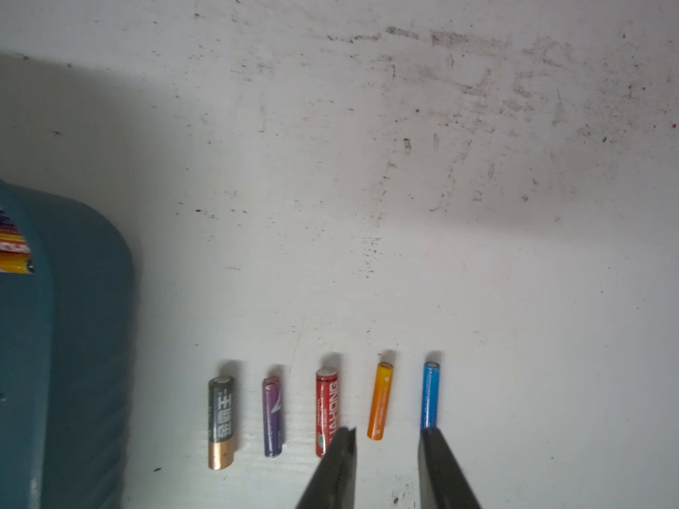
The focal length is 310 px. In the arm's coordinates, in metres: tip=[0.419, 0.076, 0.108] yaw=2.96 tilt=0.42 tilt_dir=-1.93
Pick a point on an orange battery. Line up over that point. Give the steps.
Orange battery: pixel (384, 370)
Going straight down, the gripper lands at: (369, 344)
Offset right in the image ≈ 0.008 m
Offset up in the image ≈ -0.013 m
Image right, in the arm's axes = (cos(yaw), sin(yaw)) = (cos(2.96), sin(2.96)) = (-0.984, 0.181)
Image up, in the arm's axes = (-sin(yaw), cos(yaw)) = (-0.181, -0.984)
Move = offset right · image right + offset up · image up = 0.008 · (-0.984, 0.181) + (-0.013) · (-0.181, -0.984) = (-0.006, 0.014) m
New position = tip + move = (0.419, 0.076) + (-0.006, 0.014) = (0.413, 0.090) m
Distance to move = √((-0.006)² + 0.014²) = 0.015 m
Already lined up (within 0.02 m)? 0.015 < 0.02, so yes
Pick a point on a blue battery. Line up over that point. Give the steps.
Blue battery: pixel (430, 370)
Going straight down, the gripper lands at: (369, 344)
Offset right in the image ≈ 0.037 m
Offset up in the image ≈ -0.014 m
Image right, in the arm's axes = (cos(yaw), sin(yaw)) = (cos(2.96), sin(2.96)) = (-0.984, 0.181)
Image up, in the arm's axes = (-sin(yaw), cos(yaw)) = (-0.181, -0.984)
Move = offset right · image right + offset up · image up = 0.037 · (-0.984, 0.181) + (-0.014) · (-0.181, -0.984) = (-0.034, 0.020) m
New position = tip + move = (0.419, 0.076) + (-0.034, 0.020) = (0.385, 0.096) m
Distance to move = √((-0.034)² + 0.020²) = 0.039 m
Already lined up (within 0.02 m)? 0.039 ≥ 0.02, so no
